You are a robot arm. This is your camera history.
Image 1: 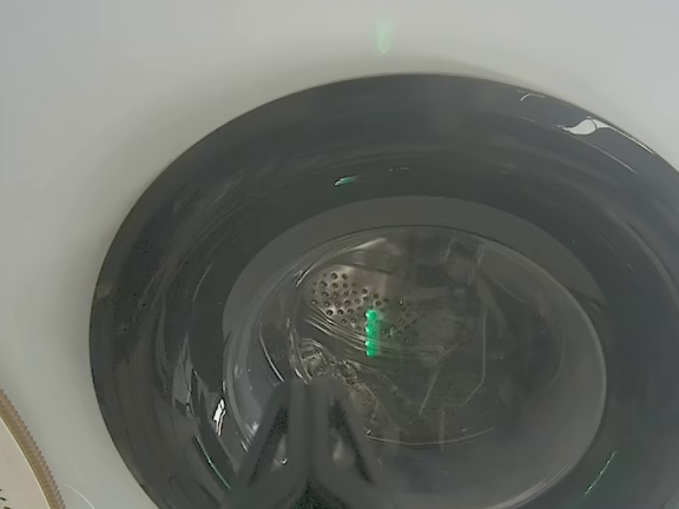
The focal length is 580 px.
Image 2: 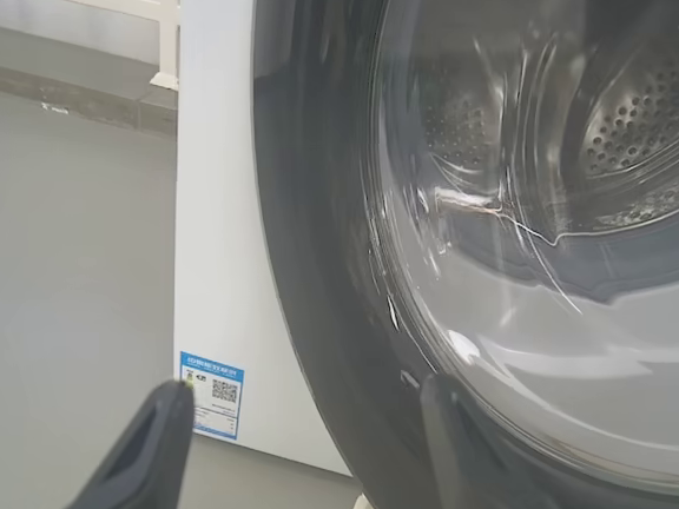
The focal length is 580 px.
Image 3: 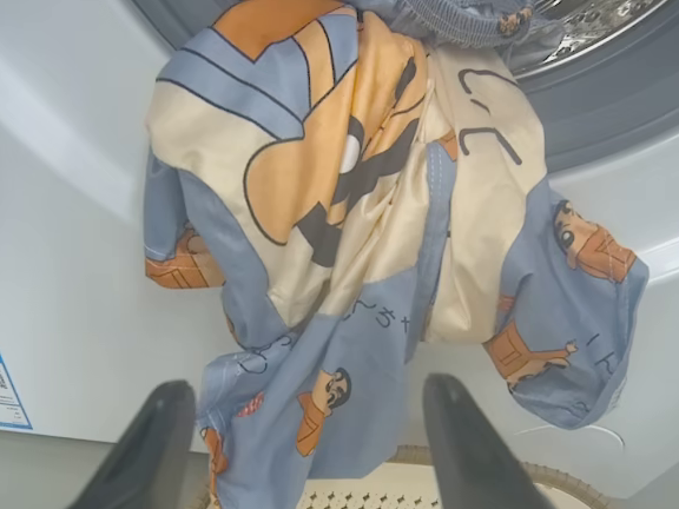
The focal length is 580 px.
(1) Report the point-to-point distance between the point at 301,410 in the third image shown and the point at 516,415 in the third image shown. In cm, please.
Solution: 19.8 centimeters
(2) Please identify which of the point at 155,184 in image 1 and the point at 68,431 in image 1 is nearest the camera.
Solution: The point at 155,184 in image 1
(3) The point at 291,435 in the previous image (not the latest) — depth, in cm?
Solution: 57.6 centimeters
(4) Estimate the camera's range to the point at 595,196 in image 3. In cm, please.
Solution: 28.2 centimeters
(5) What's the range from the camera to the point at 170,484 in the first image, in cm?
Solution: 46.1 centimeters
